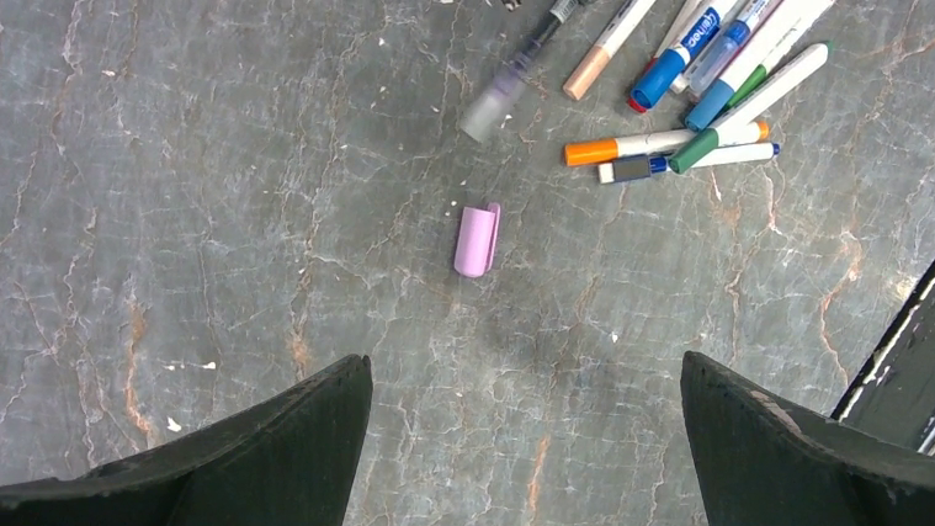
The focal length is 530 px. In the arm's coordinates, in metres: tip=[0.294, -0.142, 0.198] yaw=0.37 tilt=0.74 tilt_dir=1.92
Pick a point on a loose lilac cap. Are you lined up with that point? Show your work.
Loose lilac cap: at (477, 239)
Going straight down, the gripper lands at: (520, 284)
Offset right in the image: about -0.025 m
Offset up in the image: about 0.029 m
Image right, in the arm's axes = (cos(yaw), sin(yaw)) = (cos(0.37), sin(0.37)) = (0.932, 0.362)
Image up, in the arm's axes = (-sin(yaw), cos(yaw)) = (-0.362, 0.932)
Move = offset right * image right + offset up * image up = -0.025 * (0.932, 0.362) + 0.029 * (-0.362, 0.932) = (-0.034, 0.018) m
Goal = tip + move = (0.294, -0.142) + (-0.034, 0.018) = (0.260, -0.124) m
Length of the move = sqrt((-0.034)^2 + 0.018^2) = 0.038 m
Lined up (within 0.02 m)? 0.038 >= 0.02, so no
